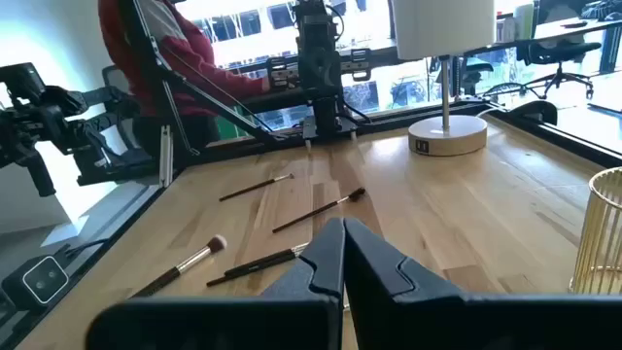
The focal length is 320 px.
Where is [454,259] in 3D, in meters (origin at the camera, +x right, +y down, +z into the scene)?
(0.142, 0.085, 0.324)

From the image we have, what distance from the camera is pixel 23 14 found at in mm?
2376

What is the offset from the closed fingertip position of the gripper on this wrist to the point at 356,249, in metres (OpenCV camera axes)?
(0.000, 0.000, -0.027)

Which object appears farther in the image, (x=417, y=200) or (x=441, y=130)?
(x=441, y=130)

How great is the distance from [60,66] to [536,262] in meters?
3.429

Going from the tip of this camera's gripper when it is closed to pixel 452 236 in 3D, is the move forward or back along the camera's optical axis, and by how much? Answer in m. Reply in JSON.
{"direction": "forward", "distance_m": 0.246}

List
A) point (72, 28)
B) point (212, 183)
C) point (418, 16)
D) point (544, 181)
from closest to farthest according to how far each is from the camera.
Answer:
point (544, 181) → point (418, 16) → point (212, 183) → point (72, 28)

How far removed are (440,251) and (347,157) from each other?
1.054ft

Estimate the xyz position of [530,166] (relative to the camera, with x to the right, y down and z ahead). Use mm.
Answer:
(315, -14, 463)

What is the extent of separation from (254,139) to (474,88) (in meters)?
3.339

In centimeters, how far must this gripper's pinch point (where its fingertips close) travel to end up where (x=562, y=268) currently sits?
28.6

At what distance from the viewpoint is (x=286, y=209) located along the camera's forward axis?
484mm

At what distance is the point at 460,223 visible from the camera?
0.375 meters

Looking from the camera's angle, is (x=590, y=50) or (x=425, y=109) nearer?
(x=425, y=109)

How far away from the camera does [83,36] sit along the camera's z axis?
2.798 m

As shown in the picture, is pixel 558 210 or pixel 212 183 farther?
pixel 212 183

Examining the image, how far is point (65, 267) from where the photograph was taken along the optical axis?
40.7 centimetres

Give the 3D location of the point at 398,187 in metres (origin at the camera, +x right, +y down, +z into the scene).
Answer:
(0.126, 0.016, 0.482)

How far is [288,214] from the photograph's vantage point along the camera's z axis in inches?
18.51

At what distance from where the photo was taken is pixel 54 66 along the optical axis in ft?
8.403

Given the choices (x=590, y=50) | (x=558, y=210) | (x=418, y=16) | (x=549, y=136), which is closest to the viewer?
(x=558, y=210)

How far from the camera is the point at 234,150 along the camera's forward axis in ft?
2.470

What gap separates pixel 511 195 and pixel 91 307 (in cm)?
52.6

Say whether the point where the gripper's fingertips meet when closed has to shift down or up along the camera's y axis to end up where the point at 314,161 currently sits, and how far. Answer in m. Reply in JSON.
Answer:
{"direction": "up", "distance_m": 0.048}

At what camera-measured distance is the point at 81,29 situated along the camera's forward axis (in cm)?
278.2

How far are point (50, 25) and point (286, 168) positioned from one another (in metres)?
3.096

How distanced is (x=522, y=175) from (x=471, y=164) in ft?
0.248
